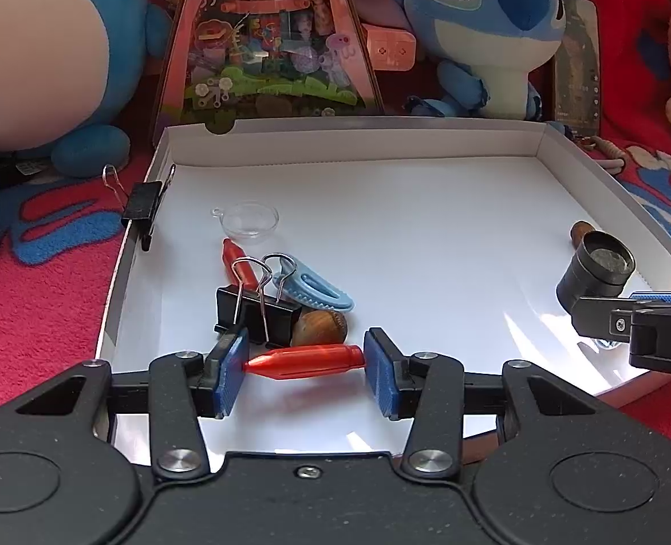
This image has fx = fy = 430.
Ranking the surface at (220, 501) and the surface at (449, 217) by depth, the farther comes out as the surface at (449, 217).
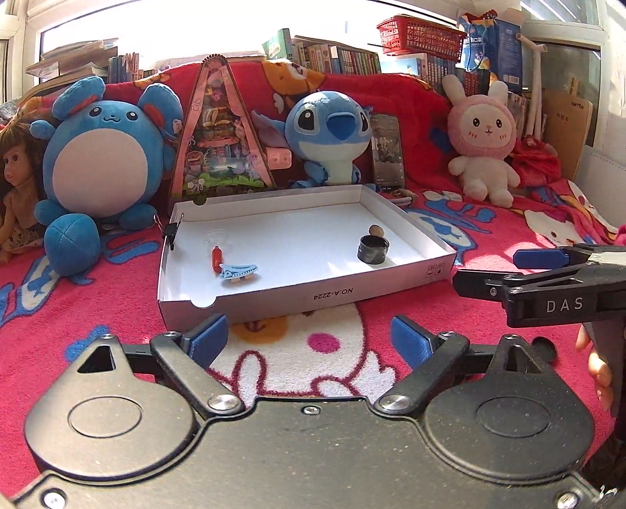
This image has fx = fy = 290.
Ranking the surface at (371, 10) and the surface at (545, 371) by depth, the farther comes out as the surface at (371, 10).
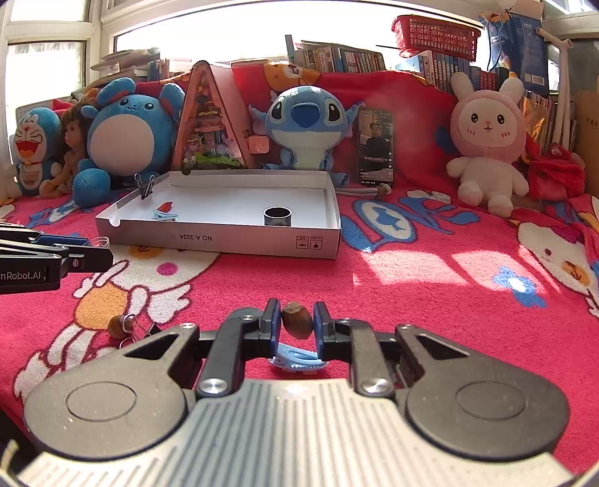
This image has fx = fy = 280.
Ranking the surface at (465, 323) and the surface at (300, 285) by depth, the farther comes out as the surface at (300, 285).
